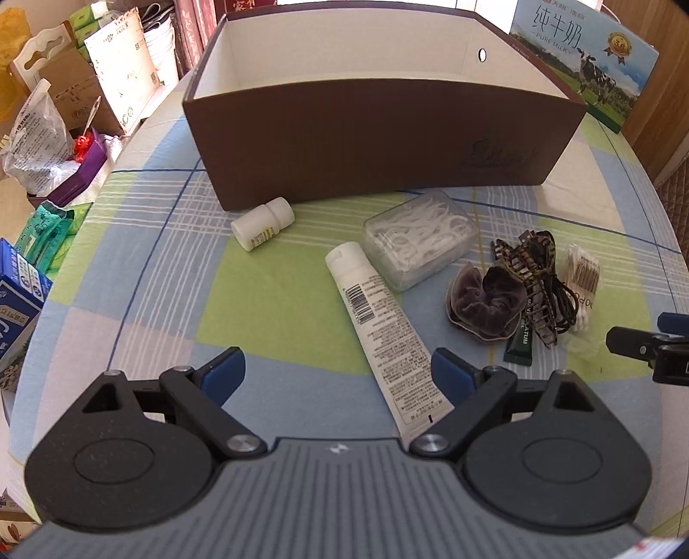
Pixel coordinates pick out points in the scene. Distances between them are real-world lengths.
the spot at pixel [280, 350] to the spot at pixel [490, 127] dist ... 241 millimetres
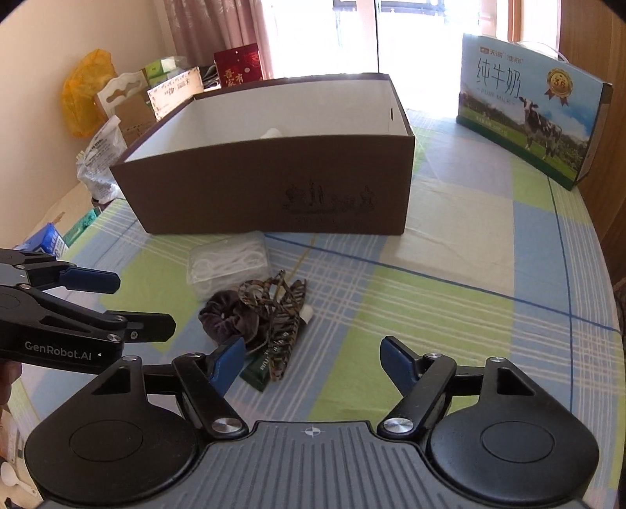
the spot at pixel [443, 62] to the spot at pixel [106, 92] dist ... 1766 millimetres
